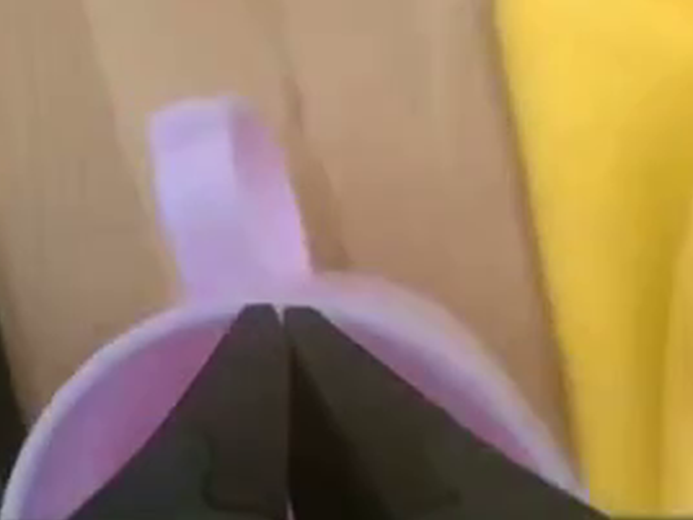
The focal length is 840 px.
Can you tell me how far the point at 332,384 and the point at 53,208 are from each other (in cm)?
15.4

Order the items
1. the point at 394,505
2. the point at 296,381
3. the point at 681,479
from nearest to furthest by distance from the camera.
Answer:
1. the point at 394,505
2. the point at 296,381
3. the point at 681,479

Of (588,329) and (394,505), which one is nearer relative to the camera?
(394,505)

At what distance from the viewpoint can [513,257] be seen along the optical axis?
8.00 inches

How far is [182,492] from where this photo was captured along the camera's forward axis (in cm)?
6.1

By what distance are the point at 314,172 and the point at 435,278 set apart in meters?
0.038

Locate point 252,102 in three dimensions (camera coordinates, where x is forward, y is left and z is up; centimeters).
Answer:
(20.7, 2.4, 3.9)

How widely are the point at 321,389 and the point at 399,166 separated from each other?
127mm

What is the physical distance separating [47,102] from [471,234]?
0.372 ft

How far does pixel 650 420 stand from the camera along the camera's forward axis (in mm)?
190

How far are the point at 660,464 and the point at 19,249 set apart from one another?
16.0cm

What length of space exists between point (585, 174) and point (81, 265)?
0.407 ft

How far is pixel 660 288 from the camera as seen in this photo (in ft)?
0.617

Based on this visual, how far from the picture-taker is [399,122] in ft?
0.669

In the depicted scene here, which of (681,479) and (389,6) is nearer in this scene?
(681,479)

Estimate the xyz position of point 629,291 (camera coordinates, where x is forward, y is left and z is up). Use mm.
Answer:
(189, -58, -6)

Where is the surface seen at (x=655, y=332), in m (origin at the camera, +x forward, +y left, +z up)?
(0.189, -0.063, -0.015)

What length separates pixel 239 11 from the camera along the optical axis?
0.676 ft

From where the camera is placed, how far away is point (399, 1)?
0.663 feet

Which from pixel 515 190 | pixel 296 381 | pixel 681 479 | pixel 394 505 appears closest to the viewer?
pixel 394 505

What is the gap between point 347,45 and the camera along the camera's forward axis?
20.4 cm

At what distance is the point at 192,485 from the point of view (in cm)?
6.2
